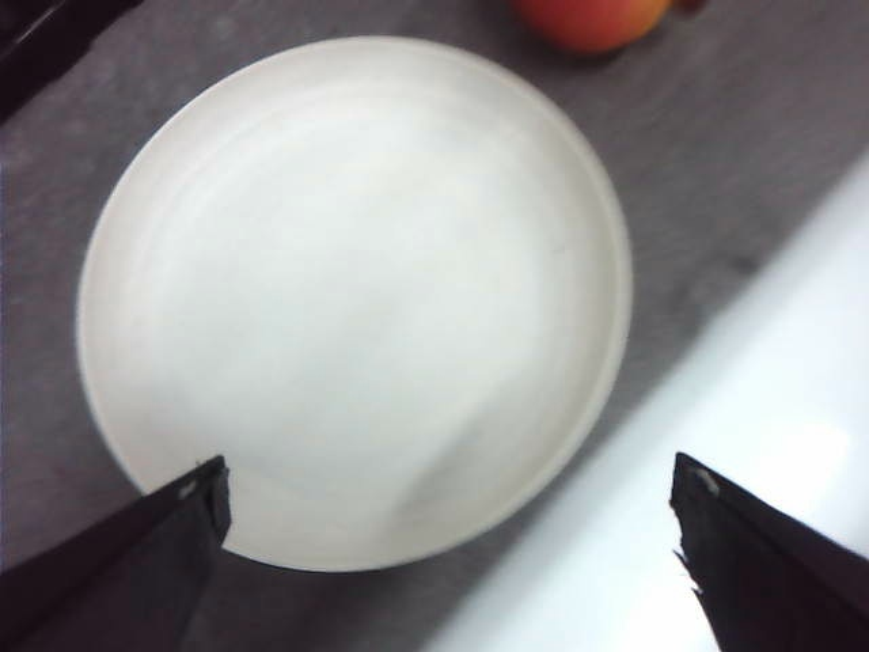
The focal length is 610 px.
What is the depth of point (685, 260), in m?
0.254
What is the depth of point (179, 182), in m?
0.254
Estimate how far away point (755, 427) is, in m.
0.236
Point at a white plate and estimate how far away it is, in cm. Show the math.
Location: (357, 277)
Opposite edges: (139, 154), (575, 450)
Apparent size = √((575 - 139)² + (450 - 154)²) = 527 px
True size ≈ 20.3 cm
Distance = focal length × true size / apparent size = 610 × 20.3 / 527 = 23.5 cm
